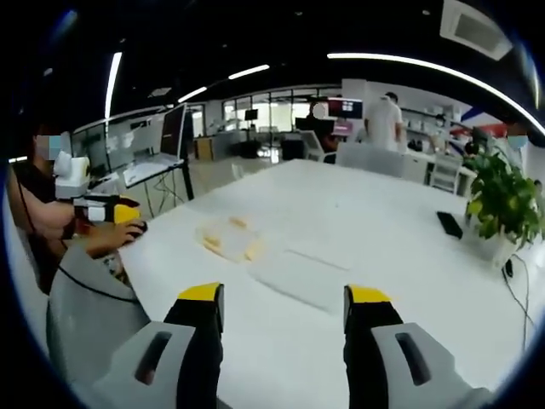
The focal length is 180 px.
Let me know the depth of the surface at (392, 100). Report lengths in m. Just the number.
1.934
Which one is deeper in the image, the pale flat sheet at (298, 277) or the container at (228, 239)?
container
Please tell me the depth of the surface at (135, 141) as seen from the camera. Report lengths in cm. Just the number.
403.9
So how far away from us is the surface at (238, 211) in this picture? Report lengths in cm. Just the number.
56.9
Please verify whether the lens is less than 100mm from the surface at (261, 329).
nope
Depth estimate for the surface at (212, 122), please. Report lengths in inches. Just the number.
211.7
